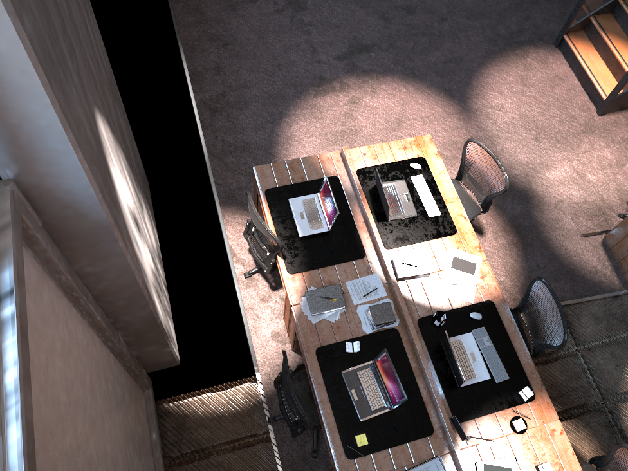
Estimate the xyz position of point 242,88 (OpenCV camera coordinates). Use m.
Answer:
(-0.81, -1.67, 6.49)

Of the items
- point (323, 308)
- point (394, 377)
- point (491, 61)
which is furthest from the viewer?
point (491, 61)

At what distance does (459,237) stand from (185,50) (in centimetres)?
392

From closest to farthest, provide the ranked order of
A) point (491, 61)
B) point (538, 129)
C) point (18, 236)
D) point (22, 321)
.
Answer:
point (22, 321) → point (18, 236) → point (538, 129) → point (491, 61)

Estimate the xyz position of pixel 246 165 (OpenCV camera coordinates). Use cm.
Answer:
(-71, -74, 602)

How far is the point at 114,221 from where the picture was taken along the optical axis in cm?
274

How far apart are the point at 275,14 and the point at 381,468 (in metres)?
5.43

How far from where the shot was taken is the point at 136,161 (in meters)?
4.72

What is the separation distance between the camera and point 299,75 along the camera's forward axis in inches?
262

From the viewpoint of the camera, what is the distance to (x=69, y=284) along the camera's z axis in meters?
2.81

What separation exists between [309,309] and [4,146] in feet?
9.36

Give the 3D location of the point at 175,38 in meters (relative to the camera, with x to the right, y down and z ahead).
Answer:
(-1.63, -2.33, 6.79)

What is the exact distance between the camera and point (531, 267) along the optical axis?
5.71 metres

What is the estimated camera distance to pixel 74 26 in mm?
2805

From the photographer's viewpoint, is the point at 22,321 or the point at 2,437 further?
the point at 22,321

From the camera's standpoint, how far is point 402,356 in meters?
4.41

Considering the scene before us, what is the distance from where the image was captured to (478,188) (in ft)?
17.6

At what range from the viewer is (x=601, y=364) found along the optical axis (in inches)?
209

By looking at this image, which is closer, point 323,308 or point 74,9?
point 74,9

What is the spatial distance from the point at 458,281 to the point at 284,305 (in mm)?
1490

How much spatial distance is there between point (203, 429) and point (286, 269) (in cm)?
151

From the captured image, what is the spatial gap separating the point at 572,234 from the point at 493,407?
8.24 feet

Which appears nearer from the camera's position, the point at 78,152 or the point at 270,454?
the point at 78,152
